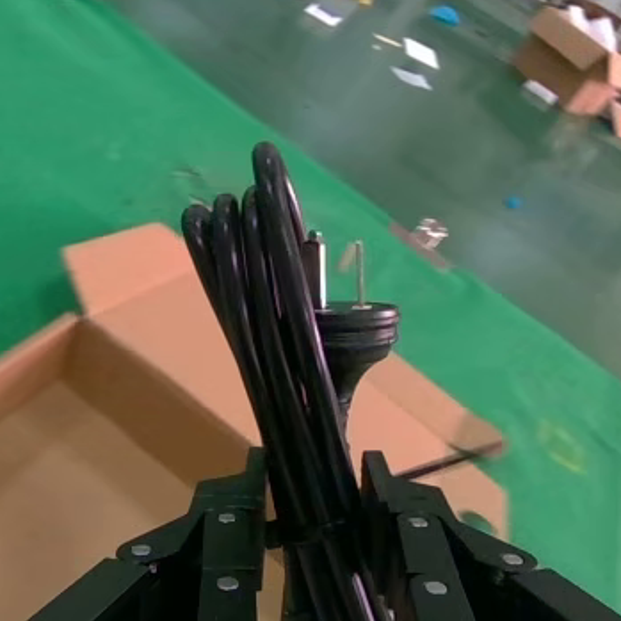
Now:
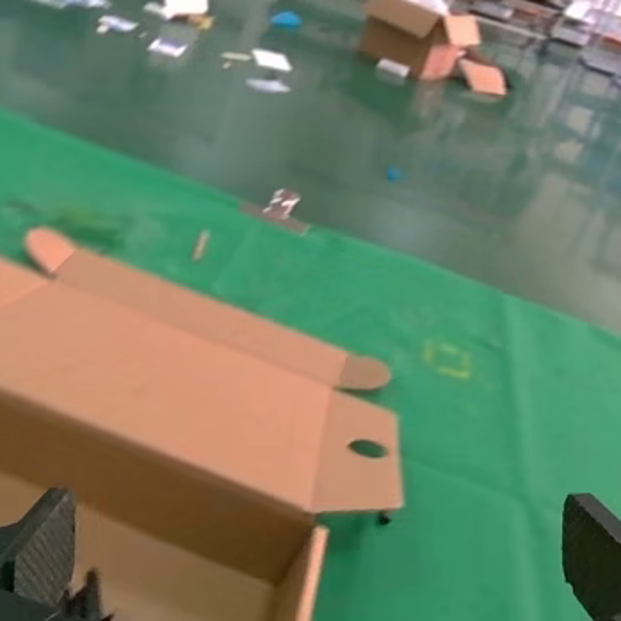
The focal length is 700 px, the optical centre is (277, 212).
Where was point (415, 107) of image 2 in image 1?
[550, 137]
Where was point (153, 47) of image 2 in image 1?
[310, 10]
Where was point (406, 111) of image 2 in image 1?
[540, 138]
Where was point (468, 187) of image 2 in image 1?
[584, 235]
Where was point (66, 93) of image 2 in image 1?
[216, 35]
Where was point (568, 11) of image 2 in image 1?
out of view
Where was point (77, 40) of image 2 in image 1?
out of view
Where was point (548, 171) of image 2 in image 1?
out of view
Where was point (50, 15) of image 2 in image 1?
out of view
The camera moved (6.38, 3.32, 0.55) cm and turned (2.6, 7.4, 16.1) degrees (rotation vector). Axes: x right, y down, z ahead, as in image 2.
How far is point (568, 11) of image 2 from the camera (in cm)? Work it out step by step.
Same point in image 1: out of view, so can't triangulate
Depth ≈ 625.2 cm
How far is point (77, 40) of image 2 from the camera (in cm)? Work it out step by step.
Same point in image 1: out of view, so can't triangulate
Depth ≈ 333.1 cm
